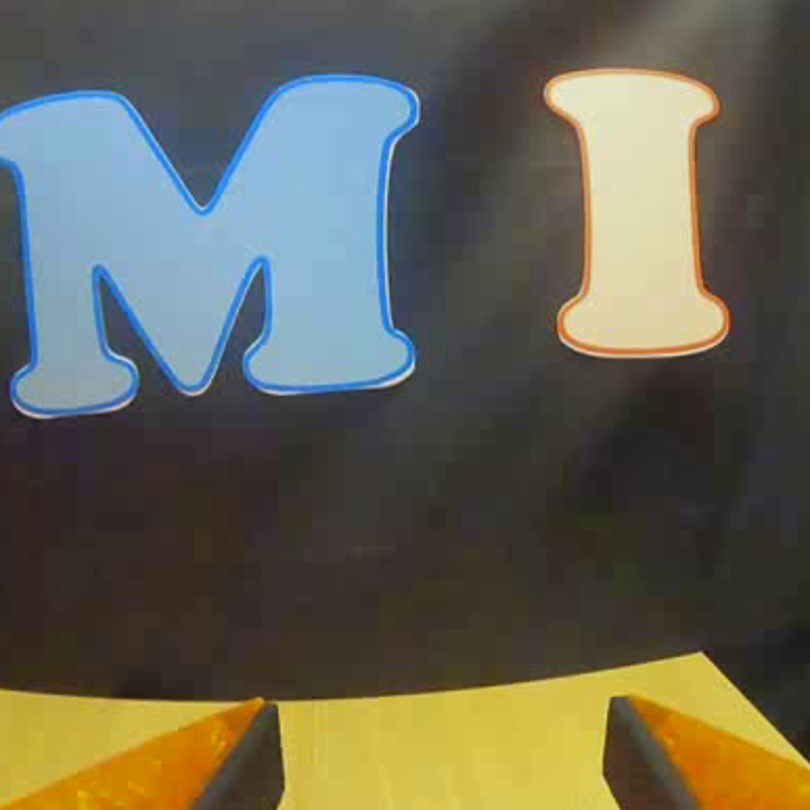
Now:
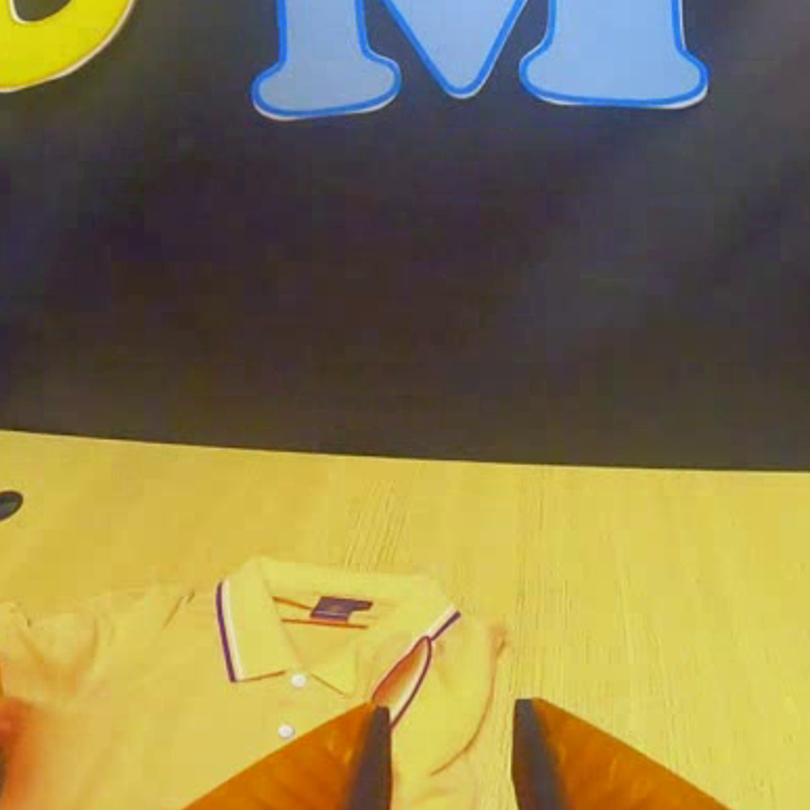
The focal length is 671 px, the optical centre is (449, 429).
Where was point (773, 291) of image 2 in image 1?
[492, 531]
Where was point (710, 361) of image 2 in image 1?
[443, 596]
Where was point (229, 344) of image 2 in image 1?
[17, 602]
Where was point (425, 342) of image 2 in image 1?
[186, 600]
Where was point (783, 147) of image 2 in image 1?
[489, 403]
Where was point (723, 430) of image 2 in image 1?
[467, 651]
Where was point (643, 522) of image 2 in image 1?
[402, 743]
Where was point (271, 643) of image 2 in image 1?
out of view
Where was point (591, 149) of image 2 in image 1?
[316, 428]
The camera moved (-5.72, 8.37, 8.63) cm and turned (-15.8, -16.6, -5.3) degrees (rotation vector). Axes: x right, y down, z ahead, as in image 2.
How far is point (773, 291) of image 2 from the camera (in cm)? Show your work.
Match in image 1: (492, 531)
Lens distortion: too large to triangulate
Estimated depth: about 51.9 cm
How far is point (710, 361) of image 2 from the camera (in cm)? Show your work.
Match in image 1: (443, 596)
Lens distortion: too large to triangulate
Estimated depth: about 56.5 cm
